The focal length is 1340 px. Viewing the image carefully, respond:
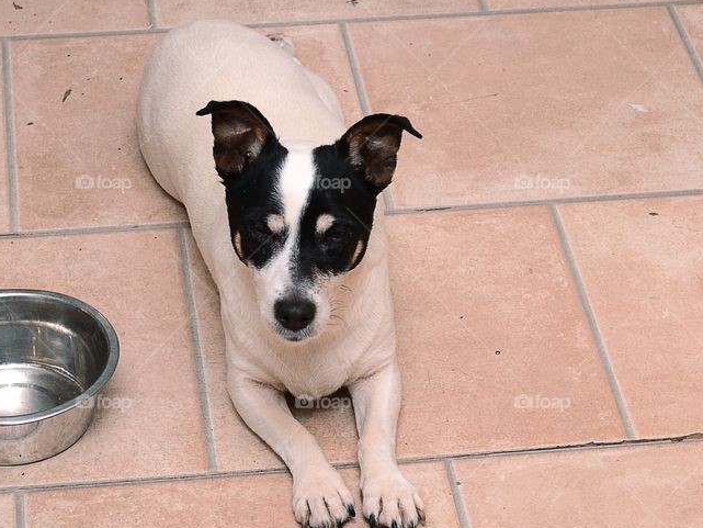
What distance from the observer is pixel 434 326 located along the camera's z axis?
3.31 m

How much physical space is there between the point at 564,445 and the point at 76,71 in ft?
6.02

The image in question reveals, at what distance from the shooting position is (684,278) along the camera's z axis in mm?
3476

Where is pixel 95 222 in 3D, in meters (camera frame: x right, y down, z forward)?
(-0.67, -0.11, 3.51)

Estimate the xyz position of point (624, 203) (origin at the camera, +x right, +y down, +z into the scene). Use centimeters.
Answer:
(74, -16, 367)

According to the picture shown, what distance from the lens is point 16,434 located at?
284cm

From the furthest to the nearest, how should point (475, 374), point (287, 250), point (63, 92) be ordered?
point (63, 92) > point (475, 374) > point (287, 250)

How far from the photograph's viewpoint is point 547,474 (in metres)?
3.00

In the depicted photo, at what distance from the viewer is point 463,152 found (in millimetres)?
3769

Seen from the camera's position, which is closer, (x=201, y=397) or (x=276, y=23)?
(x=201, y=397)

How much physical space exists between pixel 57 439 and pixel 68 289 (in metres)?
0.52

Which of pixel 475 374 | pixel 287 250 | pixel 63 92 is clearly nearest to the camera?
pixel 287 250

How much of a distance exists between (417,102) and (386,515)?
4.83 feet

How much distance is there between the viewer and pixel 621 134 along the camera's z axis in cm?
388

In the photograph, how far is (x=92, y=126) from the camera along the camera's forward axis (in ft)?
12.4

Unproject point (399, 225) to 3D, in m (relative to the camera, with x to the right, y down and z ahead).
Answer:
(0.13, -0.10, 3.55)

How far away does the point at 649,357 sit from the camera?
10.7 ft

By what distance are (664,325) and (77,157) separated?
1.63m

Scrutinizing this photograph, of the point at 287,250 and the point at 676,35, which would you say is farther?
the point at 676,35

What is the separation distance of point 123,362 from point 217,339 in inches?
9.3

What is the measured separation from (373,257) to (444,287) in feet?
1.57

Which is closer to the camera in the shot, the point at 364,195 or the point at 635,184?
the point at 364,195

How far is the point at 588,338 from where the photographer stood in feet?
10.9
